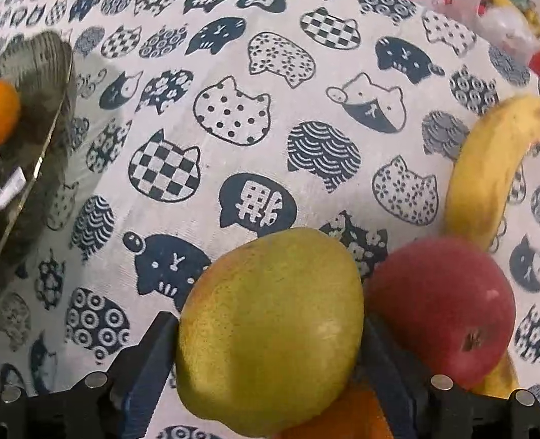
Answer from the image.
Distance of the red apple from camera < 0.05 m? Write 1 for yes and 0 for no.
0

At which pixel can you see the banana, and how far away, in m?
(493, 166), 0.134 m

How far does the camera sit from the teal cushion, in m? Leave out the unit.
Teal cushion not visible.

